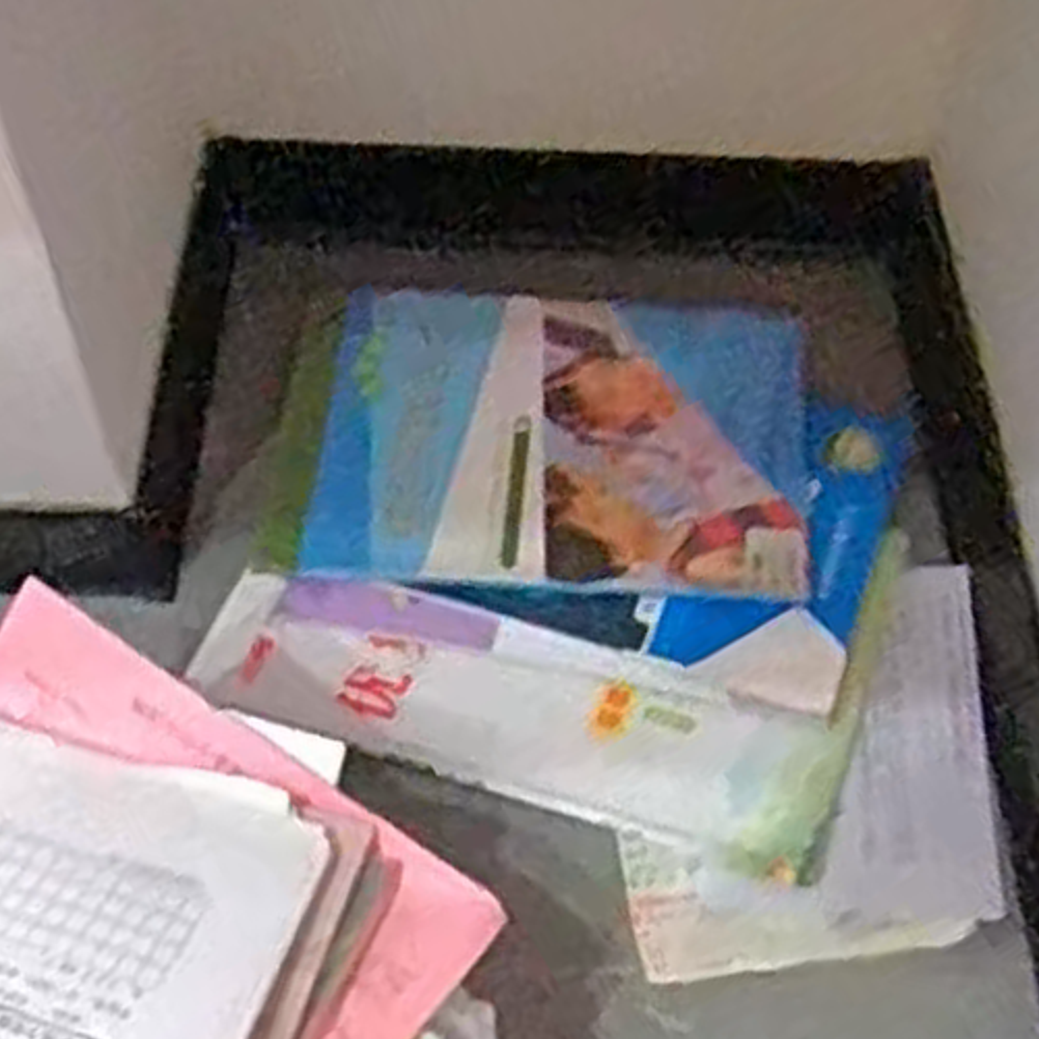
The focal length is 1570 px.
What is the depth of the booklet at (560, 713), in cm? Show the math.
Edge pixels: (216, 613), (828, 810)
Actual size: about 29.2 cm
Size in the image = sqrt((828 - 216)^2 + (810 - 613)^2) = 643 px
Distance from the camera = focal length * actual size / size in the image = 1570 * 29.2 / 643 = 71.3 cm
